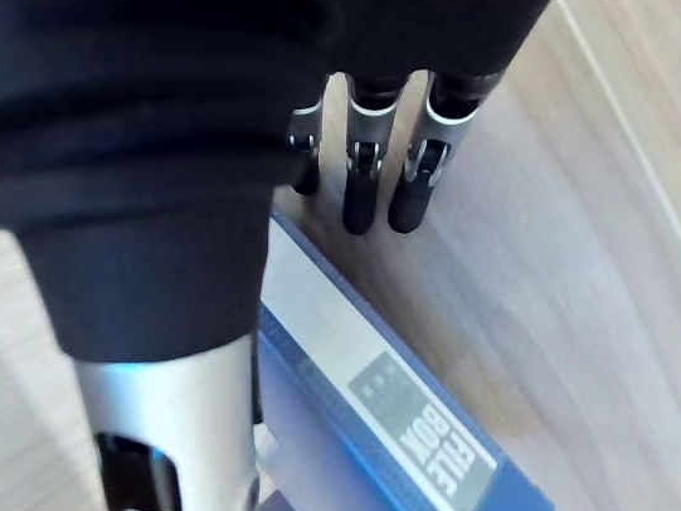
Input: What is the distance between the camera and the spot at (302, 403)? Round it.
Output: 0.10 meters
Input: Would you say the spot at (439, 134) or the spot at (437, 342) is farther from the camera?
Output: the spot at (437, 342)
Input: What's the distance from my viewpoint to the spot at (213, 433)? Round it.
Output: 0.06 meters
Input: Guess how far the spot at (350, 50) is from the lens. Round it.
Output: 0.06 meters
